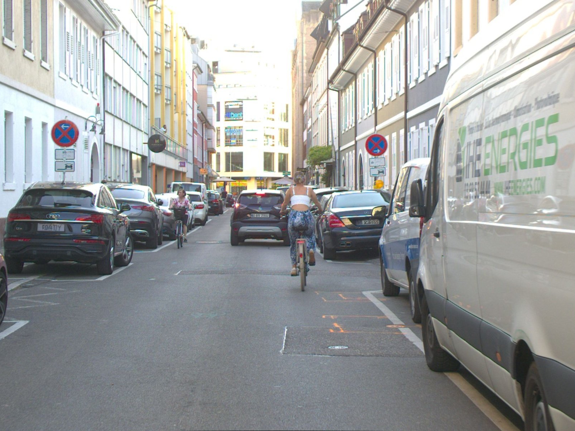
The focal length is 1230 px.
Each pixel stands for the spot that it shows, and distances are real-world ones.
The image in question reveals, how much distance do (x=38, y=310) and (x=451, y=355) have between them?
7.27 metres

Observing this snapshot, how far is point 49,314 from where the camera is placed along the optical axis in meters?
15.0

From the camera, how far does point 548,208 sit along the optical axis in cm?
555

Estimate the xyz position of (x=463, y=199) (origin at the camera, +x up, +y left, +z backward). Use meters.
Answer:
(0.11, -1.19, -8.30)

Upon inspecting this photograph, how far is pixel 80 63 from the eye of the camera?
40783 mm

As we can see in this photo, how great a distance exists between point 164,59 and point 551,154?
233 feet

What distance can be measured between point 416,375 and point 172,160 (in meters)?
69.8

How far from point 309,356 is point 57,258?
1057 cm

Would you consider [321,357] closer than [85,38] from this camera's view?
Yes

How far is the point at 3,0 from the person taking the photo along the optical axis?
28.9 meters

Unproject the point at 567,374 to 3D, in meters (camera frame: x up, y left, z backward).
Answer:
(-0.67, -1.19, -5.25)

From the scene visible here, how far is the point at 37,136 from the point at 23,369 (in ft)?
78.9

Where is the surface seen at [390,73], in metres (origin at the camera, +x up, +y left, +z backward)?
(6.17, -4.50, -53.84)

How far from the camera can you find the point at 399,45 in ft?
166

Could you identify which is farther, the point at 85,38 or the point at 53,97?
the point at 85,38

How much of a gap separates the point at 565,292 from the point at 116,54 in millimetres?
45850

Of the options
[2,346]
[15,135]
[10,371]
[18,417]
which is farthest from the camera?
[15,135]

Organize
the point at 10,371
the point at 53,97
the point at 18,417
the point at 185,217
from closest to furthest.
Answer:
the point at 18,417, the point at 10,371, the point at 185,217, the point at 53,97

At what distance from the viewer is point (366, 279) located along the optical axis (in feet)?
70.1

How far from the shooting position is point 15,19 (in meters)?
31.1

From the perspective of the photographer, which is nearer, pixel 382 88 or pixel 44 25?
pixel 44 25

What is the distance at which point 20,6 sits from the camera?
3123 centimetres

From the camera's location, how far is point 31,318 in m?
14.6
